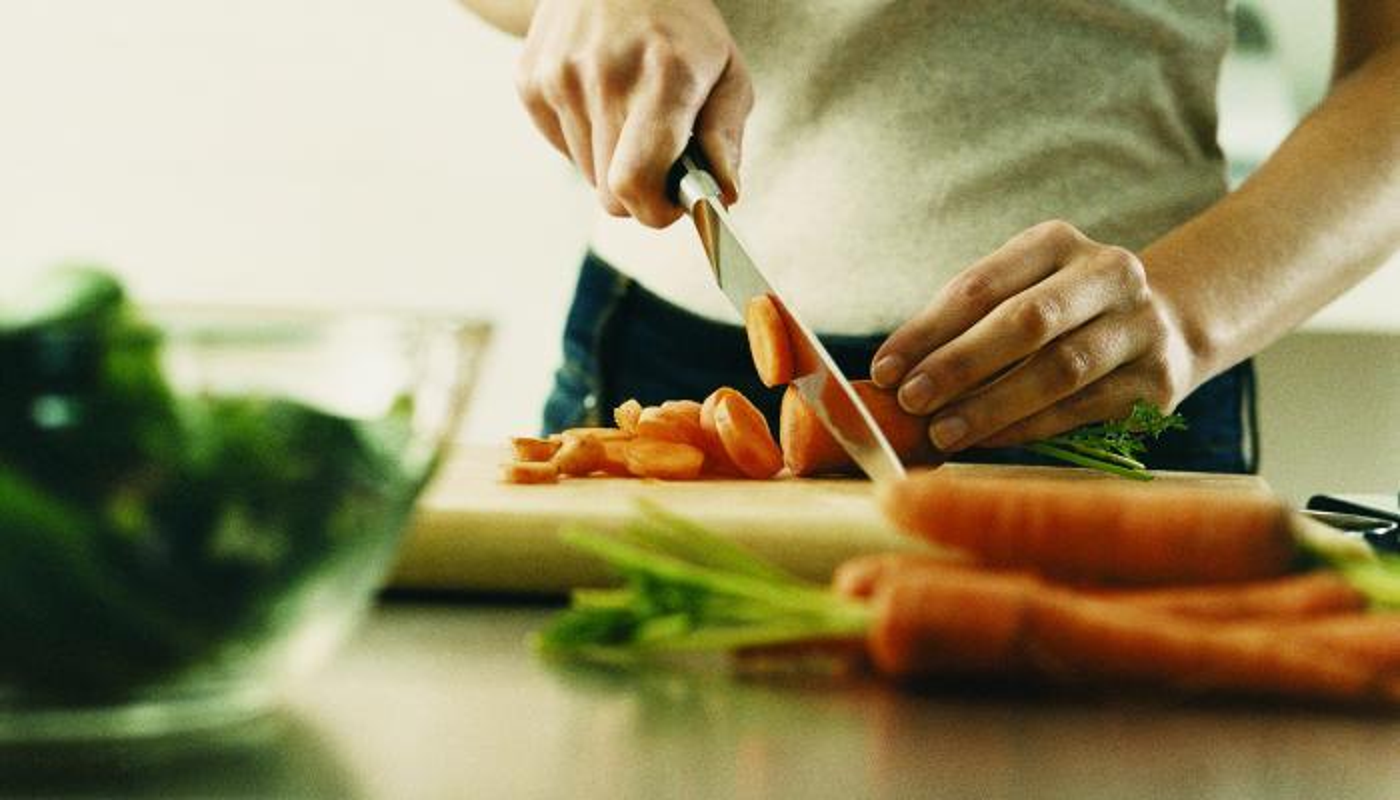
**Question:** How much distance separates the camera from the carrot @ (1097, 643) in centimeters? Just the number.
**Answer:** 68.8

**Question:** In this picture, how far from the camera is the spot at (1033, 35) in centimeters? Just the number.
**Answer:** 146.5

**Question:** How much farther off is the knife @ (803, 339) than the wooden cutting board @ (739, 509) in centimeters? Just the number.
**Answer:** 16.8

